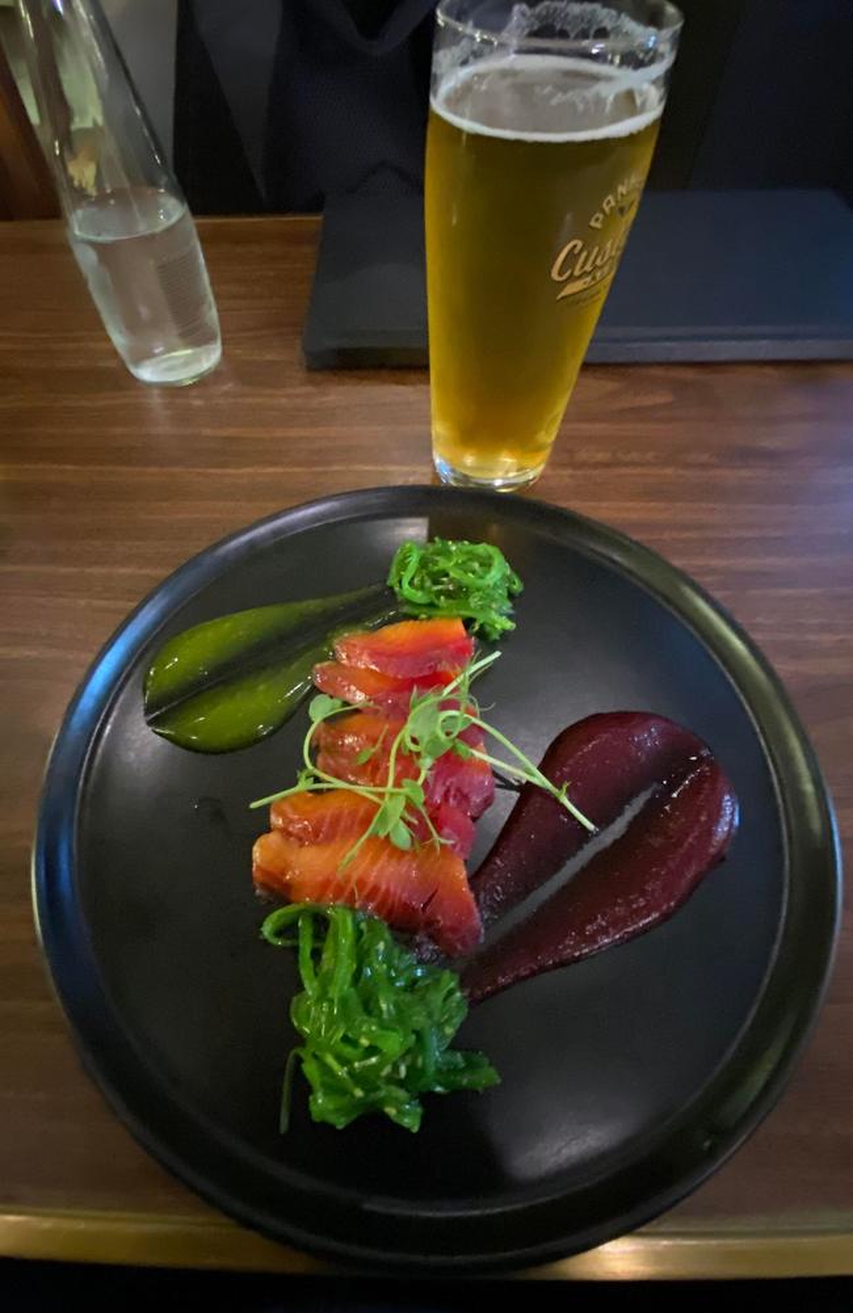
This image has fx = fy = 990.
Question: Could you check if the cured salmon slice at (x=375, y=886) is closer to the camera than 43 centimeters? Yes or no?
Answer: yes

